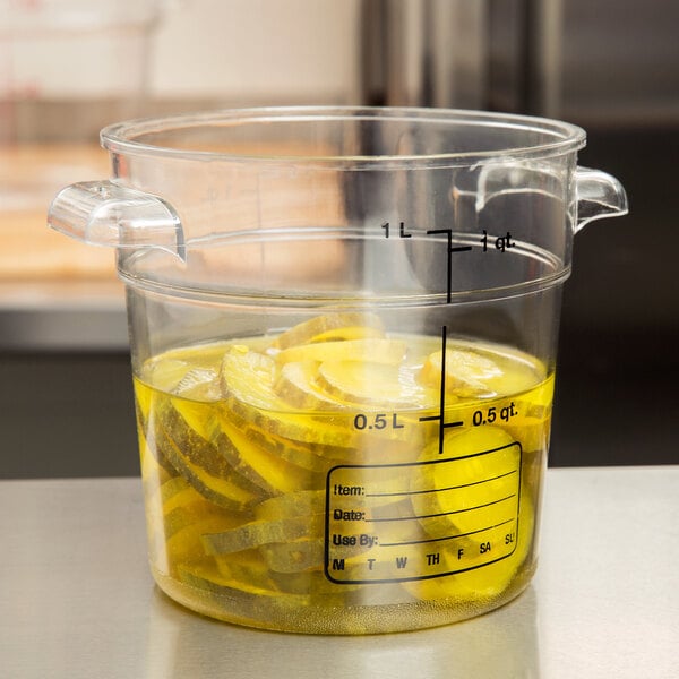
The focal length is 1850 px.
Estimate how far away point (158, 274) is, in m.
0.51
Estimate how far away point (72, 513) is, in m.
0.57
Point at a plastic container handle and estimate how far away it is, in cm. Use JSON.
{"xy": [117, 217], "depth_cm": 46.6}
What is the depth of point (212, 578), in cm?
49.1
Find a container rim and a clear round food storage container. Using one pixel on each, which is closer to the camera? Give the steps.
Container rim: at (267, 117), depth ≈ 57.2 cm
Clear round food storage container: at (340, 352), depth ≈ 47.9 cm
Compare the depths: 47.9 < 57.2
Closer: clear round food storage container
